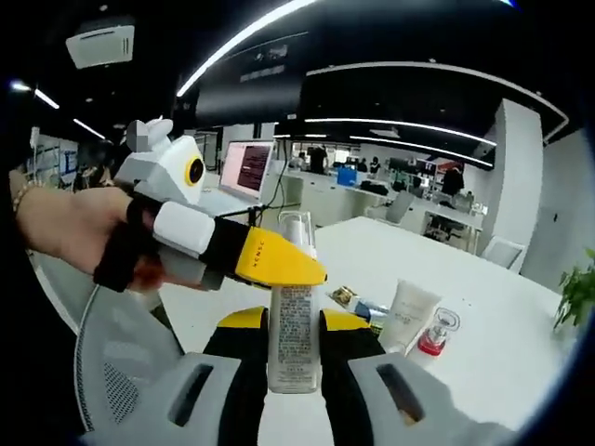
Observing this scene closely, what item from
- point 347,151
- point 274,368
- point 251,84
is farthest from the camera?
point 347,151

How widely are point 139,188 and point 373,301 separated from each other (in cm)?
50.6

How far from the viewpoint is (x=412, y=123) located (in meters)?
3.71

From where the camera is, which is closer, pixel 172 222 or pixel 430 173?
pixel 172 222

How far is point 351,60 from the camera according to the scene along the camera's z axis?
6.829 ft

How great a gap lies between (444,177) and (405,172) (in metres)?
1.31

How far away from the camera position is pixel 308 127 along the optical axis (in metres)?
5.33

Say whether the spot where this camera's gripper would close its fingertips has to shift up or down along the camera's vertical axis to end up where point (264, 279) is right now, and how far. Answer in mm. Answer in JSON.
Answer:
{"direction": "up", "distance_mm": 28}

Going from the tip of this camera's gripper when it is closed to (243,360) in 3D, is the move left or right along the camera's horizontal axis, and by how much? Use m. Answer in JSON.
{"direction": "left", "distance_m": 0.030}

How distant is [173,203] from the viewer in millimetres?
89

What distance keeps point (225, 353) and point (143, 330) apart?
26.5cm

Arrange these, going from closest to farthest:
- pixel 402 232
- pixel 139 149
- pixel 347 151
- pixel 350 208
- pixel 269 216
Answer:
pixel 139 149 < pixel 402 232 < pixel 350 208 < pixel 269 216 < pixel 347 151

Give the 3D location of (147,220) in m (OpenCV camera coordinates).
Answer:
(-0.086, -0.002, 0.091)

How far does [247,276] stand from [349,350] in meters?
0.06

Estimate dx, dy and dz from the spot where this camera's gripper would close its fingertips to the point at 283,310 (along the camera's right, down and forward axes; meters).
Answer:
(-0.018, -0.007, -0.026)

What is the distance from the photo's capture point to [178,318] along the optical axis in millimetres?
321

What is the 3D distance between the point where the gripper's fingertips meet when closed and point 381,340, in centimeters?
18.3

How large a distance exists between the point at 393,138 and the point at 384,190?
11.520 feet

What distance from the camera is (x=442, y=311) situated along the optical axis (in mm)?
175

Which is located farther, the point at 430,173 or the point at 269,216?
the point at 430,173

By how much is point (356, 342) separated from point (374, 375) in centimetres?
2.7

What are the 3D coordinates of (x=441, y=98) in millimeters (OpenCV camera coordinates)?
(2645, -2275, 2238)

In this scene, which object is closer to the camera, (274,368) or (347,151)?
(274,368)

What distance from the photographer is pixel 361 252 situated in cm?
72.0

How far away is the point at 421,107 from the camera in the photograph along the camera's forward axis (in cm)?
286.8

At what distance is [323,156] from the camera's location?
458.5 cm

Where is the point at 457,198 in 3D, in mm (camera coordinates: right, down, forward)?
(3209, -502, 2857)
